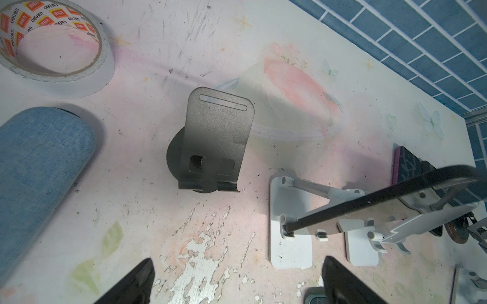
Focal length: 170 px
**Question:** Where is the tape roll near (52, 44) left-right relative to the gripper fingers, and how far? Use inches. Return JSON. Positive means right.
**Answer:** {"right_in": -7.8}

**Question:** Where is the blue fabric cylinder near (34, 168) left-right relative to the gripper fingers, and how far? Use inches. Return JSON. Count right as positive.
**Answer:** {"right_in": -6.4}

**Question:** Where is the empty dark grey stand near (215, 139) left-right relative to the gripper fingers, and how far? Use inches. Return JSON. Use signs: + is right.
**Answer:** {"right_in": -0.7}

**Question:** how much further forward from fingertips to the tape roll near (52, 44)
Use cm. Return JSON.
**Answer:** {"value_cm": 16.4}

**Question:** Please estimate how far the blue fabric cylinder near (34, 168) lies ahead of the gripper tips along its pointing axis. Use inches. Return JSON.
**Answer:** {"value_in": 2.5}

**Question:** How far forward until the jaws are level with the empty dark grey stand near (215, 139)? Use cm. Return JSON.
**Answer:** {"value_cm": 8.7}

